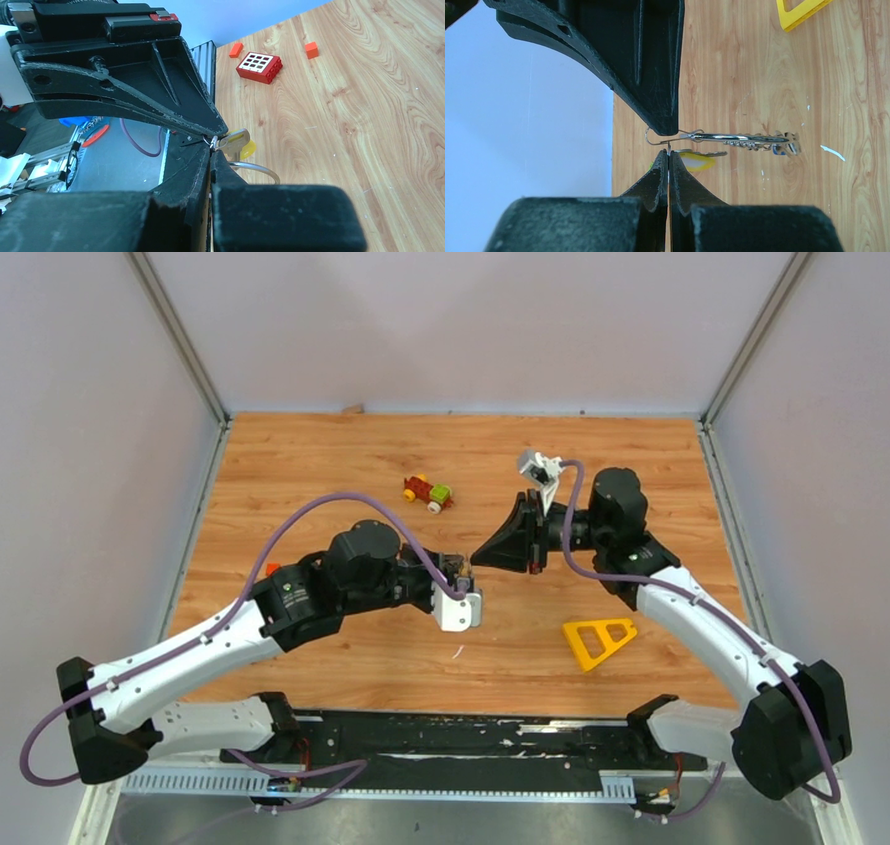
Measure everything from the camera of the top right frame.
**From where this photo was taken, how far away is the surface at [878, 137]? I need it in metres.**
about 0.279 m

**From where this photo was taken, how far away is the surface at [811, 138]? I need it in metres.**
about 0.331 m

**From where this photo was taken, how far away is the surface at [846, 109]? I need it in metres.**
about 0.303 m

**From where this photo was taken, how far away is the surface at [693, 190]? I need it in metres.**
about 0.084 m

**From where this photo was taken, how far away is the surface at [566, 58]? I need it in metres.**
about 0.669 m

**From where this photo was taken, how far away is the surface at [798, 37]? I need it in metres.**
about 0.351 m

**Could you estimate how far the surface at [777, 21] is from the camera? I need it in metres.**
about 0.376 m

